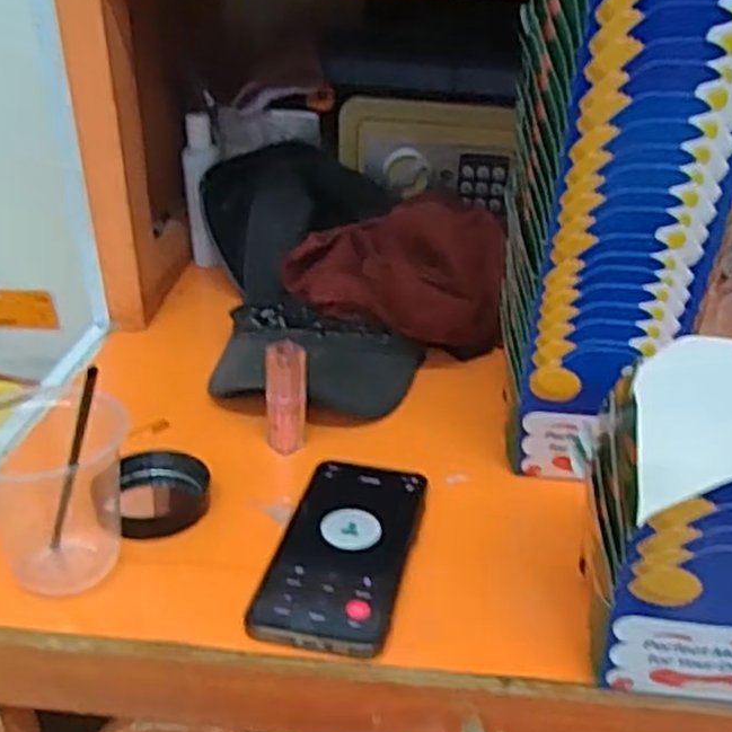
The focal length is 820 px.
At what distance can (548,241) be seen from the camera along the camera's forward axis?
1.560ft

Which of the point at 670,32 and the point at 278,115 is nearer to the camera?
the point at 670,32

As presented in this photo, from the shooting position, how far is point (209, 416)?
633 millimetres

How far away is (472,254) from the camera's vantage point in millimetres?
684

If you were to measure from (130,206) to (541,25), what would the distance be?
38.7cm

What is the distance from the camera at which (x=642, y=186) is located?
0.446 metres

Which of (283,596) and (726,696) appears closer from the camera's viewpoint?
(726,696)

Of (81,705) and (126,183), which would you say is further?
(126,183)

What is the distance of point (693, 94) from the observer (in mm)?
417

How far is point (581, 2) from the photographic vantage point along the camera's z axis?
0.406m

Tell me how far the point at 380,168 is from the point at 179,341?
26.9 cm

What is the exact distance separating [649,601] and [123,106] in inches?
20.75

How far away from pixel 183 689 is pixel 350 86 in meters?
0.617

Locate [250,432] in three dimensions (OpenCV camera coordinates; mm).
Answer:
(-85, 50, 614)

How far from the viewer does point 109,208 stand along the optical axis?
0.684 m

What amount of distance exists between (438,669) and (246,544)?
0.145 meters

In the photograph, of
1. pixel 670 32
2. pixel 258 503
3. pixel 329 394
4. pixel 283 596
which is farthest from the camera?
pixel 329 394

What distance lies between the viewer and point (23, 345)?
1193 mm

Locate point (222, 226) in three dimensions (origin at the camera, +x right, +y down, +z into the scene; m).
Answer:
(-0.132, -0.128, 0.780)

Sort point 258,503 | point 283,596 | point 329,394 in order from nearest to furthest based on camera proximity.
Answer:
1. point 283,596
2. point 258,503
3. point 329,394

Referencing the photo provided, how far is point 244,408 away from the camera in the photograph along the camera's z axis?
25.33 inches

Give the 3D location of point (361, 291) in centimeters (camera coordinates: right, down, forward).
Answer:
(-0.3, -6.1, 68.8)

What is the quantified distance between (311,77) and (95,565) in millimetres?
556
